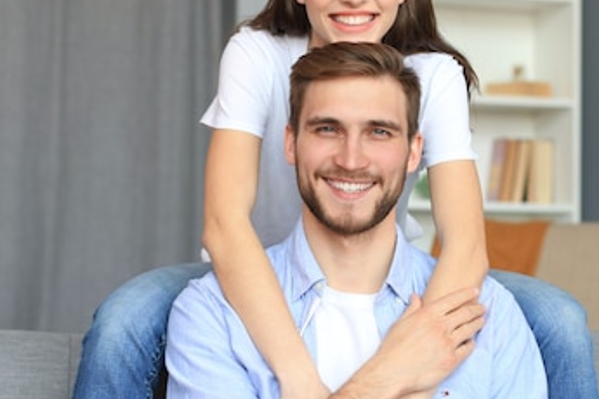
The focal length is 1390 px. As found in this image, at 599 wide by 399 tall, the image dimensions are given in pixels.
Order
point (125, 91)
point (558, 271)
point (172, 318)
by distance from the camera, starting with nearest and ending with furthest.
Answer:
point (172, 318) → point (558, 271) → point (125, 91)

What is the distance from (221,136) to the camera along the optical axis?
2.11 meters

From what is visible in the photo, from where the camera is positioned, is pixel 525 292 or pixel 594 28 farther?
pixel 594 28

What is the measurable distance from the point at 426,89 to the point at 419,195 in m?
2.69

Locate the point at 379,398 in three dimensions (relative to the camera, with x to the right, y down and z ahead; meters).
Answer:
(0.10, 0.26, 1.79)

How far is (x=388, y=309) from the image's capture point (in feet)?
6.43

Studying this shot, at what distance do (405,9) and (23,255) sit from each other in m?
2.62

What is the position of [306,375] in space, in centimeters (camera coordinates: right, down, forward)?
(1, 23, 182)

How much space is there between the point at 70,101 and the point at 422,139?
109 inches

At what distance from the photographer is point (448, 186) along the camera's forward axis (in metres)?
2.09

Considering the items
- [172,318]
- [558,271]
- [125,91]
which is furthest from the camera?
[125,91]

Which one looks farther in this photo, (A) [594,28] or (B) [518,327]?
(A) [594,28]

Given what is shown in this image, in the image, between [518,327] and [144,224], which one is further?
[144,224]

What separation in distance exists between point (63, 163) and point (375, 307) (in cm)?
289

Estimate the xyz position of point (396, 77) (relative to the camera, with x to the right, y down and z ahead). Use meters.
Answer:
(0.14, -0.17, 1.93)

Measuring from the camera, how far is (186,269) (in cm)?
213

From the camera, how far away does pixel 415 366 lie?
1818 mm

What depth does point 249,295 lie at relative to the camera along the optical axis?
6.18 ft

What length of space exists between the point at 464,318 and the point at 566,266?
2.17m

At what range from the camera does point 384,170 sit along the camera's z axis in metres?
1.89

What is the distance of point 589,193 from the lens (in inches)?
202

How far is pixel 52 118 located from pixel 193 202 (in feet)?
1.81

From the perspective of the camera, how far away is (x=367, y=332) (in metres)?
1.95
